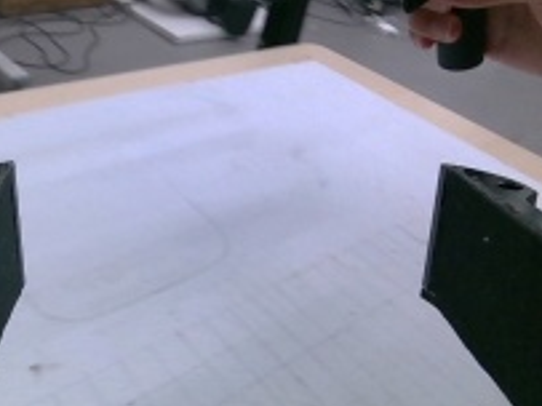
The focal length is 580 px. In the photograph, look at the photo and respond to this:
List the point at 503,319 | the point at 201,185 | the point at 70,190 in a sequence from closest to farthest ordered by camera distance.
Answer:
the point at 503,319 < the point at 70,190 < the point at 201,185

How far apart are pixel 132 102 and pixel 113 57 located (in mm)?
1770

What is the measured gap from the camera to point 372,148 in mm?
574

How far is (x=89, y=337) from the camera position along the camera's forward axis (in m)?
0.310

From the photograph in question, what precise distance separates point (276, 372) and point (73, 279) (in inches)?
5.12

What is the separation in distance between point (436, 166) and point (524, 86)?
8.465 ft

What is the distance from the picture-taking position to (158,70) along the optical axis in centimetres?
63.7

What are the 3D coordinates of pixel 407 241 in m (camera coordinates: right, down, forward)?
(0.099, 0.028, 0.461)

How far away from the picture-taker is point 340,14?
3.222 metres

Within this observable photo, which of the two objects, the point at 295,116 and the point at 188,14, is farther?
the point at 188,14

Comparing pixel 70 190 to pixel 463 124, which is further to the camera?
pixel 463 124

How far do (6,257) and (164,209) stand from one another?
1.083ft

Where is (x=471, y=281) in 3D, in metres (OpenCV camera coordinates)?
(0.031, 0.012, 0.099)

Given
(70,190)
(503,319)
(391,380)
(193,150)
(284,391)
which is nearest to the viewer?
(503,319)

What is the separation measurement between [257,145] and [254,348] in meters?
0.231

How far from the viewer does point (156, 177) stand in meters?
0.446

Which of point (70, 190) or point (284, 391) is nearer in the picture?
point (284, 391)

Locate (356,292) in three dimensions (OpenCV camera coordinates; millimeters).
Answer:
(53, 58, 399)

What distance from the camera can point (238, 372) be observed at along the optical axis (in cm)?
32.0

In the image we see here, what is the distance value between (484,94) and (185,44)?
1319mm

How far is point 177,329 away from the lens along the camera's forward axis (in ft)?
1.088

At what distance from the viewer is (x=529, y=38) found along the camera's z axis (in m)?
0.308

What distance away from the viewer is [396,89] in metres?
0.720
